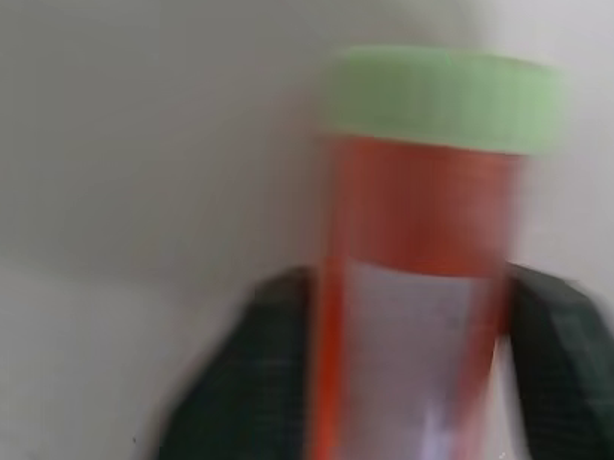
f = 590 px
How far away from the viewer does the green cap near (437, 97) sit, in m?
0.085 metres.
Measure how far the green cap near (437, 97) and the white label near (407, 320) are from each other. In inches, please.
1.3 inches.
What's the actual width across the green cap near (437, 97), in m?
0.014 metres.
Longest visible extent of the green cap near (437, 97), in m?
0.037 metres.
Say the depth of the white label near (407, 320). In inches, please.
3.6 inches.
